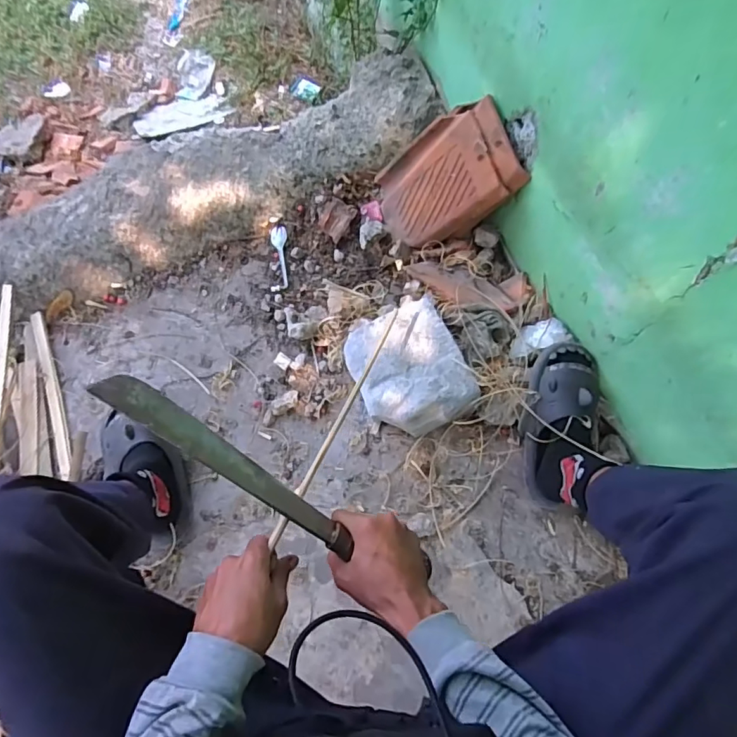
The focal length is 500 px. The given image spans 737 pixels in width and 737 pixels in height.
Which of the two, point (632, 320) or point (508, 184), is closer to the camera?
point (632, 320)

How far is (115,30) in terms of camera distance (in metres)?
2.267

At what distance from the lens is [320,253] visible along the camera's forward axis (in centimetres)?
113.2

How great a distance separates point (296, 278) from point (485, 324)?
1.421ft

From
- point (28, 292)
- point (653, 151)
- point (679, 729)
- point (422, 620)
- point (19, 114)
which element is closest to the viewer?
point (679, 729)

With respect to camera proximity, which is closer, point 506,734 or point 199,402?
point 506,734

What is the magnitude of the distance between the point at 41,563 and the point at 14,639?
0.057 m

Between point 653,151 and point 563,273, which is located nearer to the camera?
point 653,151

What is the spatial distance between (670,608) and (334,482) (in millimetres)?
631

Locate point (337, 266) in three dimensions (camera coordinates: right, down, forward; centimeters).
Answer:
(-7.0, -22.8, 111.3)

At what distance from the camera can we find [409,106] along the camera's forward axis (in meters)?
1.152

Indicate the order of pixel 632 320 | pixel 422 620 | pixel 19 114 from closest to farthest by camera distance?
pixel 422 620 < pixel 632 320 < pixel 19 114

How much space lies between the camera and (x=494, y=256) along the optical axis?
1110mm

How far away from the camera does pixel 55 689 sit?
394 mm

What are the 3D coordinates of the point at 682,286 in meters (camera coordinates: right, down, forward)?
(0.420, -0.109, 0.663)

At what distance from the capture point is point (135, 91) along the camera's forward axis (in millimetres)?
2056

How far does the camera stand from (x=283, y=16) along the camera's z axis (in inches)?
85.38

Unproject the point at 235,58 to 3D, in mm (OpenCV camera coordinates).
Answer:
(-511, -1196, 1933)

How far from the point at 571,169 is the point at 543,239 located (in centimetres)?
16.4

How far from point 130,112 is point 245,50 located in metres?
0.509

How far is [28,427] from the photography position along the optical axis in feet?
3.182

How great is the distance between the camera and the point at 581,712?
0.414m

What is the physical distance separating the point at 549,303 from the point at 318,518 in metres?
0.688
